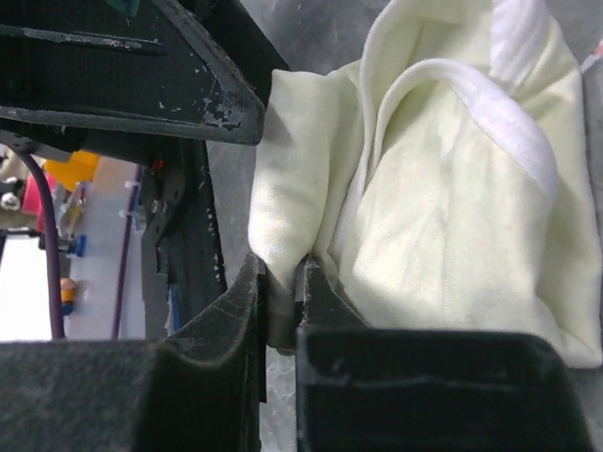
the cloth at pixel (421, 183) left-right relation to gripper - Right.
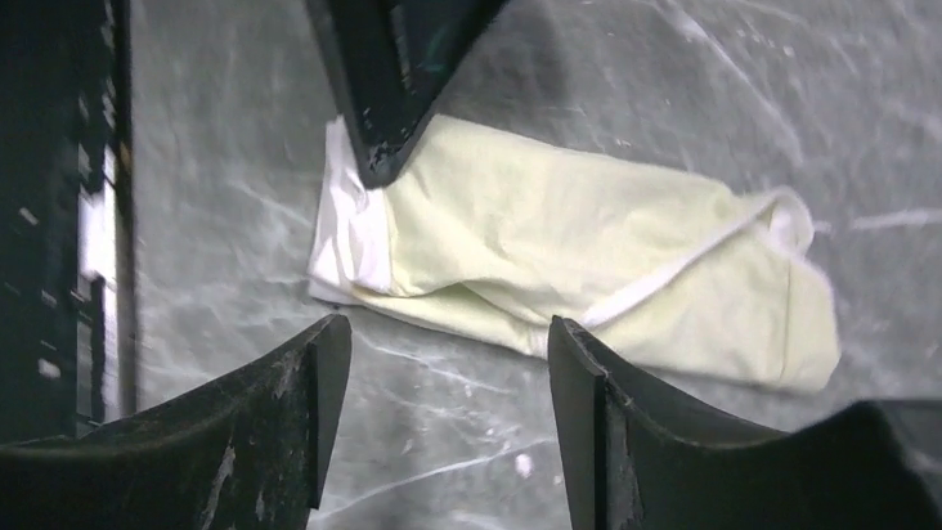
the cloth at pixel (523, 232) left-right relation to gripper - Right.
